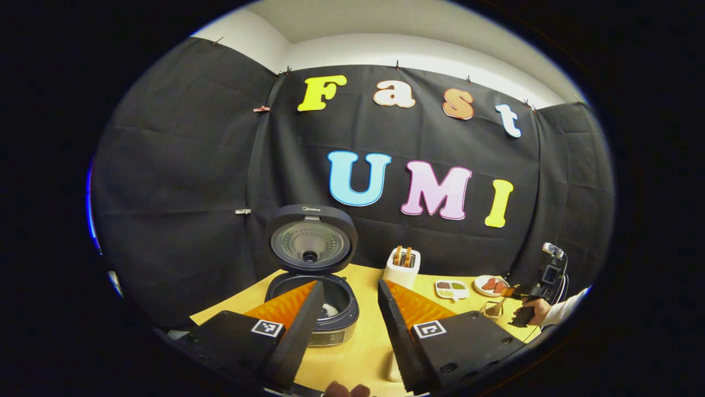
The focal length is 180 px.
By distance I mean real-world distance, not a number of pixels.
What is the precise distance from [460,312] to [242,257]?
1.208 meters

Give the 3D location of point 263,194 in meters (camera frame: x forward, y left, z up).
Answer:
(1.013, 0.587, 0.050)

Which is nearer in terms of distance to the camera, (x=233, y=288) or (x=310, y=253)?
(x=310, y=253)

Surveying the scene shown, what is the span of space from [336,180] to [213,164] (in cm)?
70.8

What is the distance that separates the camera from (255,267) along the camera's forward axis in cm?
99.9

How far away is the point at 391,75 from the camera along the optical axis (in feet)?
2.735

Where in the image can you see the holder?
[492,309]

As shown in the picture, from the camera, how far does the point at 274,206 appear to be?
1038 mm

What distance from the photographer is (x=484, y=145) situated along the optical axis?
0.766 m

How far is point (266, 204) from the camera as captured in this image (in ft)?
3.345

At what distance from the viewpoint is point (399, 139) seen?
878mm

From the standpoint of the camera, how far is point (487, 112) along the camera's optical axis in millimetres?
723

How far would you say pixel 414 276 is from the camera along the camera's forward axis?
0.597m

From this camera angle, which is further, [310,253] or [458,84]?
[458,84]

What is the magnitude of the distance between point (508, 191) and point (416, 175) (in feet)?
1.938

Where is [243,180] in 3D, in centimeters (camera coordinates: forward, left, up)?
(92.6, 69.7, 15.2)

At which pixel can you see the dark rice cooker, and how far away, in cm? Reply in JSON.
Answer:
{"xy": [322, 325], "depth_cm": 28.2}

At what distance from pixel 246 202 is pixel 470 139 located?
1389 mm

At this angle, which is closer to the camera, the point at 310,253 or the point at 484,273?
the point at 310,253
